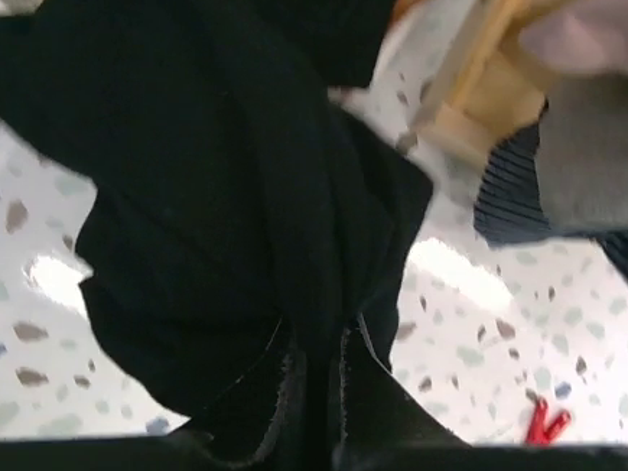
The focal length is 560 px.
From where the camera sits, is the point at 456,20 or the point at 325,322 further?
the point at 456,20

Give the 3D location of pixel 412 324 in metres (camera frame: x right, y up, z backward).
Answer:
(0.077, -0.069, -0.436)

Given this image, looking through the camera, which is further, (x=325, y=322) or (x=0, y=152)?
(x=0, y=152)

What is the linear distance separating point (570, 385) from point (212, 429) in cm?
47.0

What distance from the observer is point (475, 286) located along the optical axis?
1.460 feet

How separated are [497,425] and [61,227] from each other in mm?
367

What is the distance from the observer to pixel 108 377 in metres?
0.402

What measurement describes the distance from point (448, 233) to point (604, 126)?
214 mm

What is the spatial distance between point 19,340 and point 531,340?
0.384m

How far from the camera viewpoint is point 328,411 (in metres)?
0.085

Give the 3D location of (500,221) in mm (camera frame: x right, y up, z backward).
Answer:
(124, 9, -365)

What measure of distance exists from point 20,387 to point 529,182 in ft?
1.173

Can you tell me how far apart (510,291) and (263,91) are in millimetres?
359

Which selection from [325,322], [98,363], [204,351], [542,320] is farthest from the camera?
[542,320]

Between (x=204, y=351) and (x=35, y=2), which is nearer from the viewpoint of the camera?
(x=204, y=351)

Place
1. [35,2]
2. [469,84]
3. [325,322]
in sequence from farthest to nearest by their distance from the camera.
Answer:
1. [469,84]
2. [35,2]
3. [325,322]

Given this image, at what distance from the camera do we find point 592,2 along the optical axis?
0.637ft

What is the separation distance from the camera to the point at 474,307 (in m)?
0.446

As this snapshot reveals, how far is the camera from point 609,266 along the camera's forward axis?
46.6cm

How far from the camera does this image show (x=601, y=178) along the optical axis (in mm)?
213

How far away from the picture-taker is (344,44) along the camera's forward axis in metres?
0.279

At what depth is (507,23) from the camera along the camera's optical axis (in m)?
0.392

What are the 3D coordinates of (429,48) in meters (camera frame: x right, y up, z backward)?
(0.088, 0.143, -0.420)
